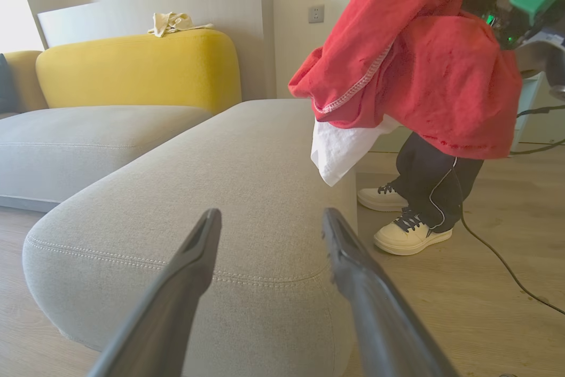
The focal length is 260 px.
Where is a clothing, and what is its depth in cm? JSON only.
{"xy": [410, 63], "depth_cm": 18.0}
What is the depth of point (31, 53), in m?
1.380
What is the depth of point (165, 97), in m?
1.260
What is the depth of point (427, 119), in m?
0.193
